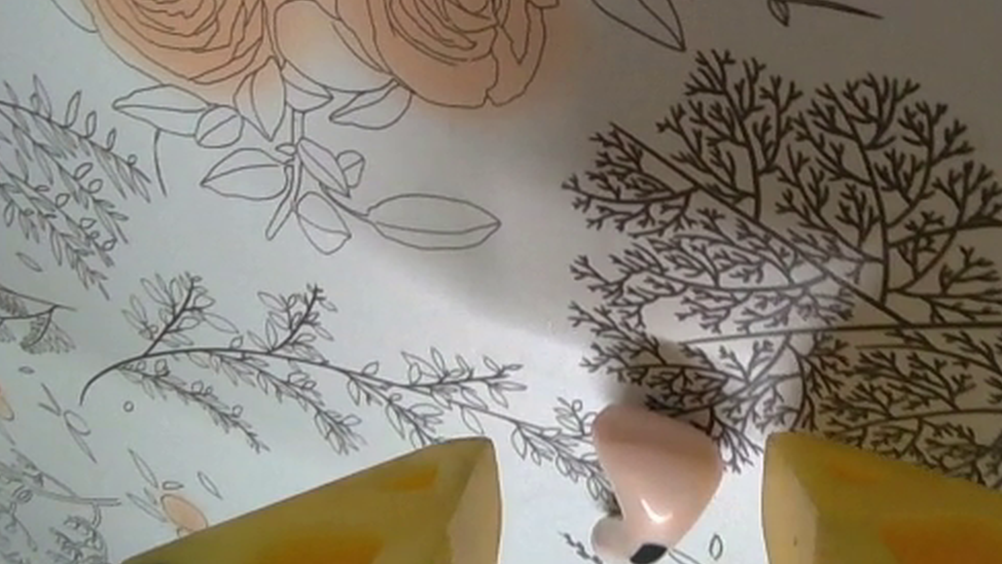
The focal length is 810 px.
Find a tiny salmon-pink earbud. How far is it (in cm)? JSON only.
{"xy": [663, 464], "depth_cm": 9.9}
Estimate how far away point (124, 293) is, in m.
0.140
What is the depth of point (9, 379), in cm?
17.4
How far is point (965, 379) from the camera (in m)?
0.085
